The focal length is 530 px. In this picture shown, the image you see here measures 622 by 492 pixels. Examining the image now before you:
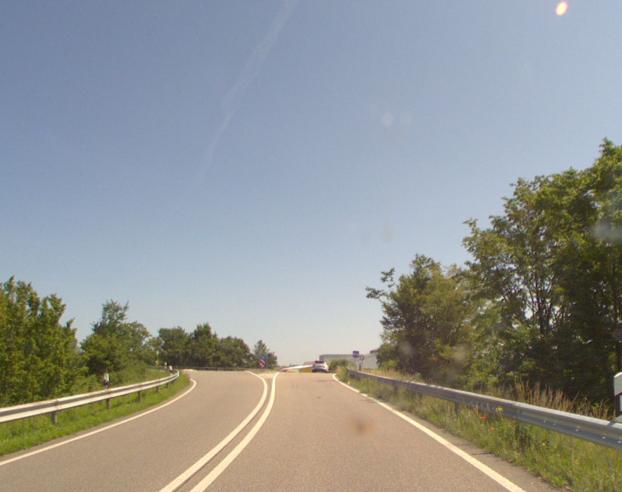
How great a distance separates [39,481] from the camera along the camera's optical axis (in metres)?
7.16

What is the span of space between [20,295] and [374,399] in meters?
13.1

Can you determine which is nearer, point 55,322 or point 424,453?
point 424,453

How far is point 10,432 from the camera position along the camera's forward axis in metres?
12.1

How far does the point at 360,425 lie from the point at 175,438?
4058mm

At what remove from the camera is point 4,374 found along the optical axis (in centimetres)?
1804

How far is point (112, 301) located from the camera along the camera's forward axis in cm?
3571

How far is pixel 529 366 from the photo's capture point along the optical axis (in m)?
16.3

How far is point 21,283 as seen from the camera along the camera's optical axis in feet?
66.9

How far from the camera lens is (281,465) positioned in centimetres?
739

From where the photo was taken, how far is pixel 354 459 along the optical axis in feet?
24.9

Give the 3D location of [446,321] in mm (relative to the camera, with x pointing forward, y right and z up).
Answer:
(31538, 8383, -4514)

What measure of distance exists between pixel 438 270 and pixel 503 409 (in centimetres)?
2592

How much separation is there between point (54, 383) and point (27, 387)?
0.90 metres

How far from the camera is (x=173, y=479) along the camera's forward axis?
6741mm

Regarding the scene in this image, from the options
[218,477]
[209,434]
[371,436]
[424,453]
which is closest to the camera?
[218,477]

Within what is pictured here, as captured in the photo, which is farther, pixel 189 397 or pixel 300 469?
pixel 189 397

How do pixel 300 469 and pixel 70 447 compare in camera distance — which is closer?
pixel 300 469

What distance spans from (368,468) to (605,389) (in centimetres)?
1078

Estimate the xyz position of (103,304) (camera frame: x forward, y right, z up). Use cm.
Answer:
(3571, -1348, -393)

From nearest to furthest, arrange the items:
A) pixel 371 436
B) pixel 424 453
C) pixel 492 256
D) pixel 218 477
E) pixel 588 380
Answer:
pixel 218 477 → pixel 424 453 → pixel 371 436 → pixel 588 380 → pixel 492 256

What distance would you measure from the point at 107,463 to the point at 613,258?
13.2 meters

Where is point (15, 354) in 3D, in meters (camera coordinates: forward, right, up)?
(19.41, -10.53, -3.89)
